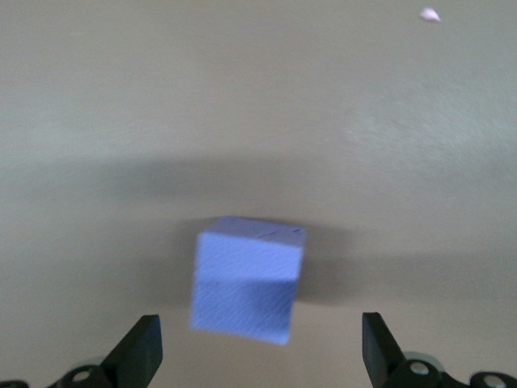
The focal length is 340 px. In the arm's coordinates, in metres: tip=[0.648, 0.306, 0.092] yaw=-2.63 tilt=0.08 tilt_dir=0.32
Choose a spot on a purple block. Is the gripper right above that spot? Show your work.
Purple block: pixel (248, 279)
Going straight down, the gripper lands at: (270, 291)
Gap right in the image ≈ -0.012 m
Gap up in the image ≈ 0.007 m
Image right, in the arm's axes = (cos(yaw), sin(yaw)) = (cos(-2.63), sin(-2.63)) = (-0.872, -0.490)
Image up, in the arm's axes = (-sin(yaw), cos(yaw)) = (0.490, -0.872)
Move = gap right * image right + gap up * image up = -0.012 * (-0.872, -0.490) + 0.007 * (0.490, -0.872) = (0.014, 0.000) m
Target = tip + move = (0.648, 0.306) + (0.014, 0.000) = (0.662, 0.306) m
Distance to move = sqrt(0.014^2 + 0.000^2) = 0.014 m
Lined up (within 0.02 m)? 0.014 < 0.02, so yes
